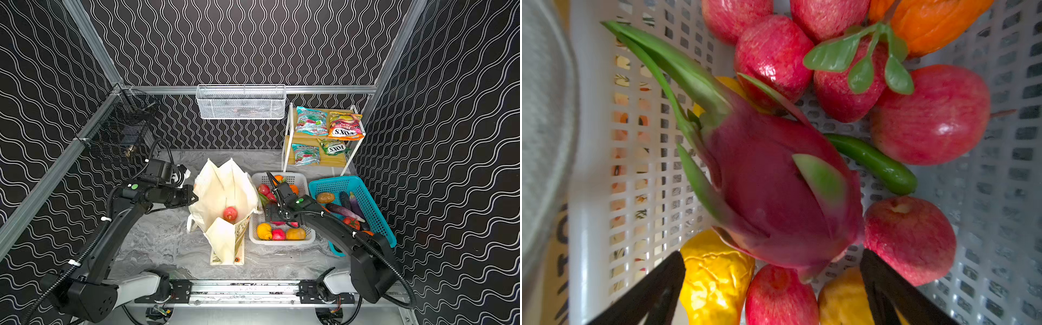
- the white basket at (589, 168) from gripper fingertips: 0.114 m
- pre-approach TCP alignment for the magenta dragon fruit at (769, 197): 0.001 m left; 0.029 m up
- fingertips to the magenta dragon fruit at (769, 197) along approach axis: 0.013 m
